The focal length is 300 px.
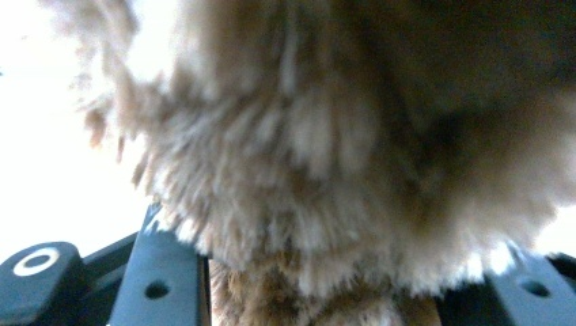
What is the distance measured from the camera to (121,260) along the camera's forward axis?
7.3 cm

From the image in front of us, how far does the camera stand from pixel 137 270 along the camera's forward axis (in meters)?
0.059

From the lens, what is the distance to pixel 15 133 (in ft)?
0.951

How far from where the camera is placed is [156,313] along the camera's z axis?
0.052m

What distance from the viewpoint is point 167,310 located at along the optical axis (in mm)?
52
